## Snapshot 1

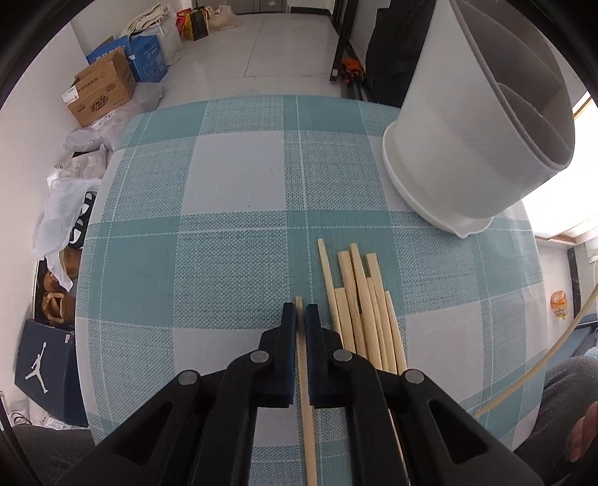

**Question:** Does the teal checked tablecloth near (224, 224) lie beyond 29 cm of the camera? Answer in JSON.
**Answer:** {"estimate": false}

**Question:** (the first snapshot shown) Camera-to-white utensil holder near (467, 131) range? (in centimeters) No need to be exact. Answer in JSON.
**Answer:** {"estimate_cm": 7}

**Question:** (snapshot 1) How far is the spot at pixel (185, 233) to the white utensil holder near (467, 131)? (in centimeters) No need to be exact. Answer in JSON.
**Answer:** {"estimate_cm": 17}

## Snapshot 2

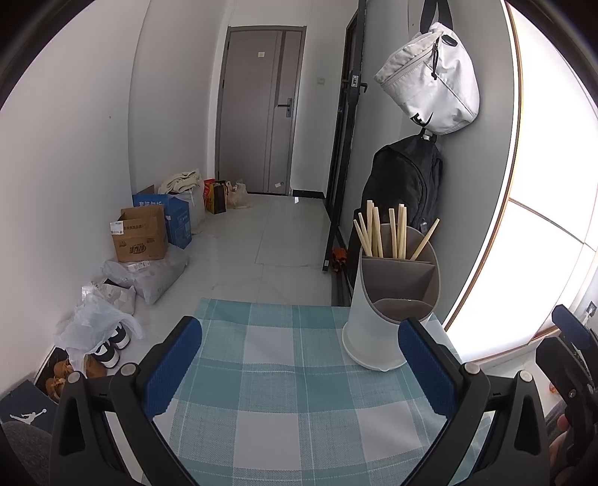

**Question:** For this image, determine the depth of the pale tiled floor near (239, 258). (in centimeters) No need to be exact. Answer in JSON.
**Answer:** {"estimate_cm": 130}

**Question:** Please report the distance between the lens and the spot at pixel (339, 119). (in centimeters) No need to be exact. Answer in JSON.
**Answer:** {"estimate_cm": 188}

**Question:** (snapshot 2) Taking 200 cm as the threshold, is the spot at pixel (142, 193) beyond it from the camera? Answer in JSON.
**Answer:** {"estimate": false}

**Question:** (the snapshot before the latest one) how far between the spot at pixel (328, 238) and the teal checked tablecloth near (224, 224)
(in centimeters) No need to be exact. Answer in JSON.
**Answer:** {"estimate_cm": 7}

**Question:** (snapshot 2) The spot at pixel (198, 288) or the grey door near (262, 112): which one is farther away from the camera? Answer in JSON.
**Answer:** {"estimate": "grey door near (262, 112)"}

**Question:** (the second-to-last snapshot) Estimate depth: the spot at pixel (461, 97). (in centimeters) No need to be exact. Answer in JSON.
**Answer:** {"estimate_cm": 7}

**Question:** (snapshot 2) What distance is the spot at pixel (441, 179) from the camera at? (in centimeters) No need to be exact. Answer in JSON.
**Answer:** {"estimate_cm": 48}

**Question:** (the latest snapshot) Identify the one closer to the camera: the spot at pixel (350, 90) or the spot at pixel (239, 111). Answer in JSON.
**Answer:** {"estimate": "spot at pixel (350, 90)"}

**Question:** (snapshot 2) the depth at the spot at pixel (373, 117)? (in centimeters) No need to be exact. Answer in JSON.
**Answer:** {"estimate_cm": 97}

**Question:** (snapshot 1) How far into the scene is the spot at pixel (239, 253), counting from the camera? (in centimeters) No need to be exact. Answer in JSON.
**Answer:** {"estimate_cm": 13}

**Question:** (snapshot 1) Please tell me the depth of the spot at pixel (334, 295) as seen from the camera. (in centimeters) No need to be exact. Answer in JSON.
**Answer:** {"estimate_cm": 13}

